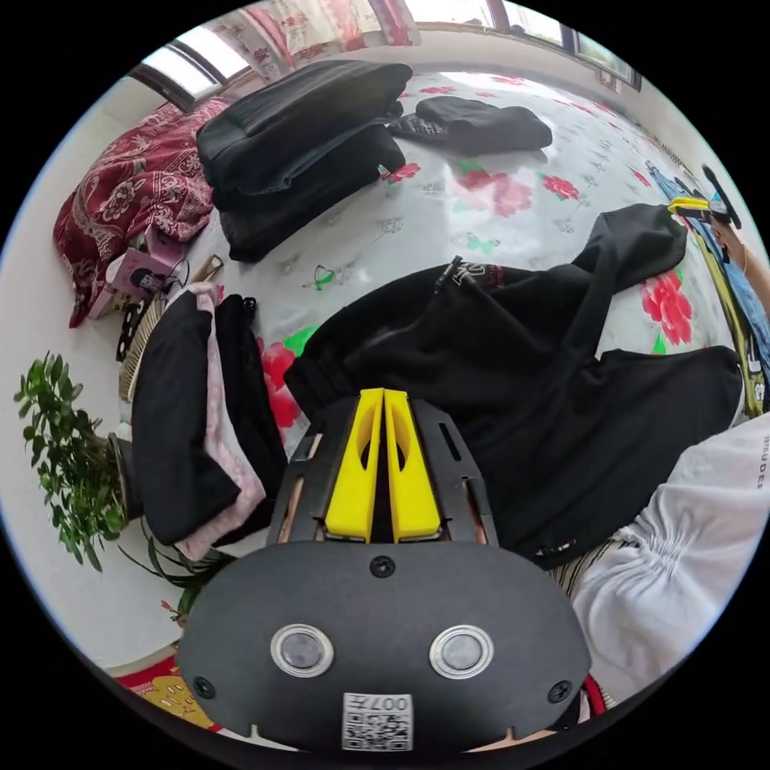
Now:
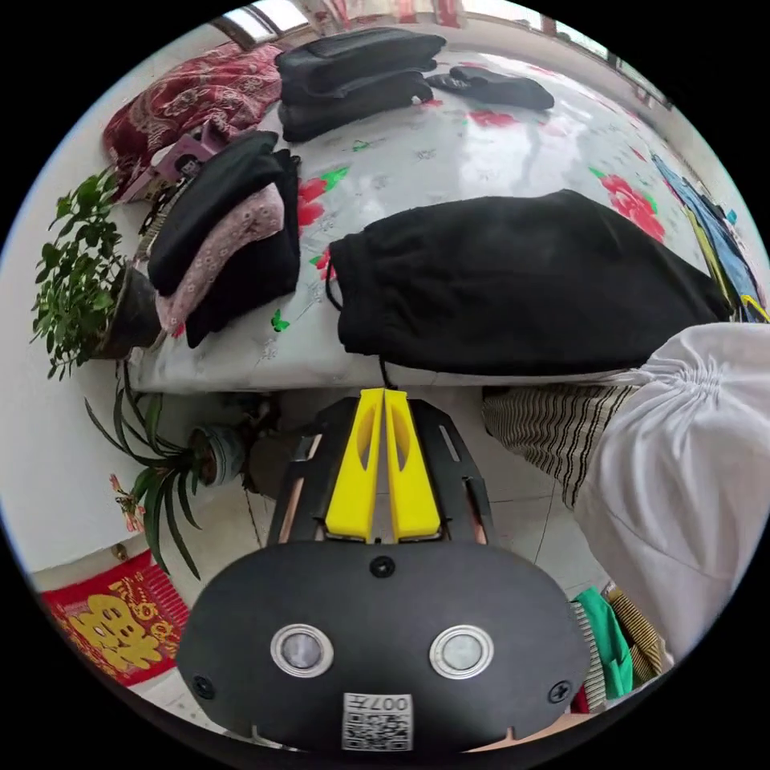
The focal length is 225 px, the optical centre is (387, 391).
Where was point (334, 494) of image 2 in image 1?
on the gripper
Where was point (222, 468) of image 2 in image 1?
hidden
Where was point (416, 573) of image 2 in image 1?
on the gripper
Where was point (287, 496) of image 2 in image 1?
on the gripper
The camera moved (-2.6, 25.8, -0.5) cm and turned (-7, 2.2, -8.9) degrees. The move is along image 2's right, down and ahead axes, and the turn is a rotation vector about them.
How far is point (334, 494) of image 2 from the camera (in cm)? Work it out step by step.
In image 1: it moves with the camera, so can't triangulate
Depth ~ 6.9 cm
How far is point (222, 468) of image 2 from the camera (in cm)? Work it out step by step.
In image 1: hidden, so can't triangulate
Depth ~ 69.2 cm
